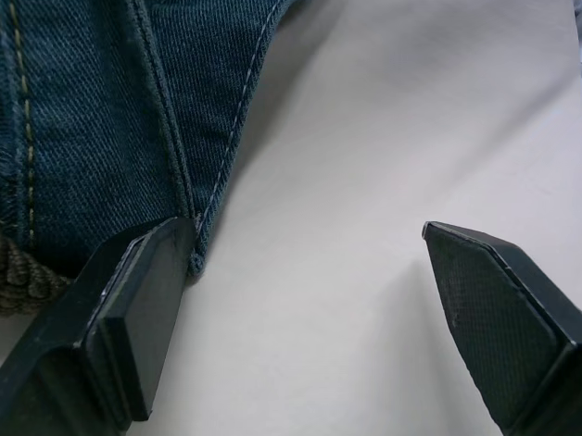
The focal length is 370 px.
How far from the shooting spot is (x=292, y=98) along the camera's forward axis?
5.40 inches

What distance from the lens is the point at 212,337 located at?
0.095 metres

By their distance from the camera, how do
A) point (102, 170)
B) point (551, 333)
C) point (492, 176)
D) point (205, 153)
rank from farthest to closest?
point (492, 176) > point (205, 153) > point (102, 170) > point (551, 333)

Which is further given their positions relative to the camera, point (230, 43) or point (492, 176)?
point (492, 176)

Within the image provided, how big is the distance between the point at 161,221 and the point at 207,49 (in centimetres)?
5.4

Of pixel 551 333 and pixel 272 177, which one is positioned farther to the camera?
pixel 272 177

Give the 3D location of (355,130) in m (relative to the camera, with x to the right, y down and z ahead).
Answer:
(0.024, -0.033, 0.136)

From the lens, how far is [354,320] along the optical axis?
0.103m

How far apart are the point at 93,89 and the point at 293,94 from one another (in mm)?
77

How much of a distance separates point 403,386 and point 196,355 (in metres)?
0.056

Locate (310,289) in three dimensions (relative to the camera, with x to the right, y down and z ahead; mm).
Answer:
(6, 21, 105)

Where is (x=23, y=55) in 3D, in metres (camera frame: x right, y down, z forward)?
(-0.055, -0.033, 0.072)

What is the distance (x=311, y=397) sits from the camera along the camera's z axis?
0.092m

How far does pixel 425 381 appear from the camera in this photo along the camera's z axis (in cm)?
9.7

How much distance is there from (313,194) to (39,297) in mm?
79

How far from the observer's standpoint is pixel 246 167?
0.394 ft

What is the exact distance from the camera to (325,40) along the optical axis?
0.513 ft

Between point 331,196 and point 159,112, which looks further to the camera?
point 331,196

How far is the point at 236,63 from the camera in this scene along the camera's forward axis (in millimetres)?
106

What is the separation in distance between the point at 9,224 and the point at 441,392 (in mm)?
111

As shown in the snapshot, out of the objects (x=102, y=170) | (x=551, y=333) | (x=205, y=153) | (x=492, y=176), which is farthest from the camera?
(x=492, y=176)

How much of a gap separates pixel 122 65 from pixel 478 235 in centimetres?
9.2

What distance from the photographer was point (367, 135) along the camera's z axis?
5.33 inches
